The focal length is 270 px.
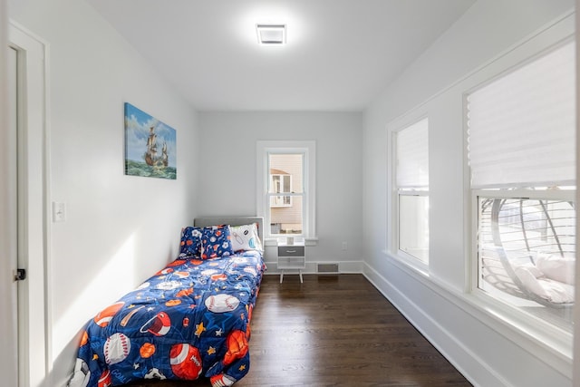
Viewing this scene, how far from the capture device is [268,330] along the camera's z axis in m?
2.48

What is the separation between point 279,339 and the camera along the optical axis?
2.34m

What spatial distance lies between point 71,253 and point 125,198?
2.15 ft

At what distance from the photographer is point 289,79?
9.62 ft

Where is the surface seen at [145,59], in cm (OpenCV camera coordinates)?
(-136, -126, 251)

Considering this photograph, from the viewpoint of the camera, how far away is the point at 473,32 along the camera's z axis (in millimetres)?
1788

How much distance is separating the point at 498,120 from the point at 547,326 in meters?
1.18

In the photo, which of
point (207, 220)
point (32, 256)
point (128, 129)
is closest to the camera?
point (32, 256)

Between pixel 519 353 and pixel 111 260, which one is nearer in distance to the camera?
pixel 519 353

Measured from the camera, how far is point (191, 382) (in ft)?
5.94

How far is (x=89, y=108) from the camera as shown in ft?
5.87

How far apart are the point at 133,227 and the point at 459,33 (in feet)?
9.87

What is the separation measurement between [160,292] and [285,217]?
2.38 m

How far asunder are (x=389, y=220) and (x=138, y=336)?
270cm

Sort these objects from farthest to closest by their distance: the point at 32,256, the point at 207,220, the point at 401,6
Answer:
the point at 207,220 → the point at 401,6 → the point at 32,256

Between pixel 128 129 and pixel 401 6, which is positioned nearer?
pixel 401 6

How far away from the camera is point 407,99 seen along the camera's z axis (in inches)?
107

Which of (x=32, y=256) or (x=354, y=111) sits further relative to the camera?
(x=354, y=111)

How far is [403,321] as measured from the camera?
2646 mm

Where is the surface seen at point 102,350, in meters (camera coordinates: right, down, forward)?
(-1.20, 1.00, 1.71)

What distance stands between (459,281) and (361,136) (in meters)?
2.73

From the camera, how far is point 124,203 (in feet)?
7.22

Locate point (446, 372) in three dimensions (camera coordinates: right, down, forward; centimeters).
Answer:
(111, 128, 190)
